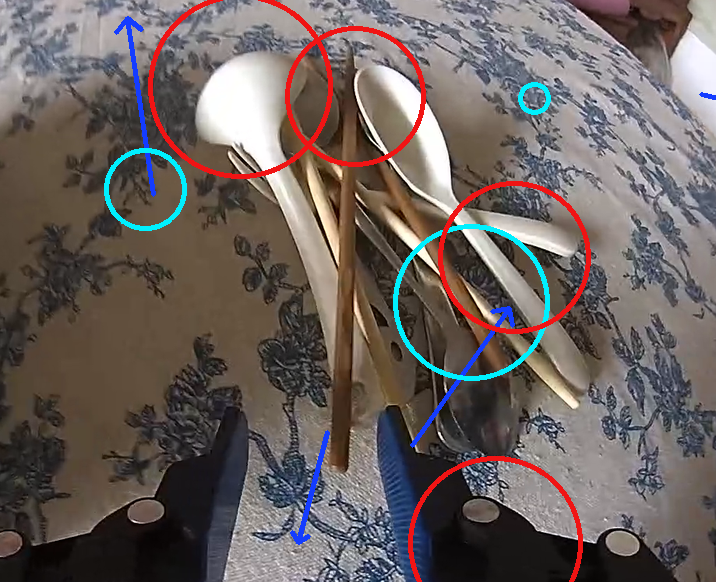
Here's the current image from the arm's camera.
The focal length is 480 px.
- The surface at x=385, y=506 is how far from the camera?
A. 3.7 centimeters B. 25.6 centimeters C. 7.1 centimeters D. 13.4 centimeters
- D
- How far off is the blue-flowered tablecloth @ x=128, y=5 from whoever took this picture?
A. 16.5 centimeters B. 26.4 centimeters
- B
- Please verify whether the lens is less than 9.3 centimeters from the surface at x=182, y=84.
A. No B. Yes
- A
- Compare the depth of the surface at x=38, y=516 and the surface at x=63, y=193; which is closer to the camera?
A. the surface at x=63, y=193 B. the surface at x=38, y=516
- B
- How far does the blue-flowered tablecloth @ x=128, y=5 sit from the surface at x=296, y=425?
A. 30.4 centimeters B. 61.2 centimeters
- A
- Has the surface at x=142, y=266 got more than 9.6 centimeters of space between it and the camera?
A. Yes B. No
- A
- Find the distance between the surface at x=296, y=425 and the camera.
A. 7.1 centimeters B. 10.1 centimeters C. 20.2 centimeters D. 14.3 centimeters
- D
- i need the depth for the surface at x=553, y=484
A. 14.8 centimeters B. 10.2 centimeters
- A
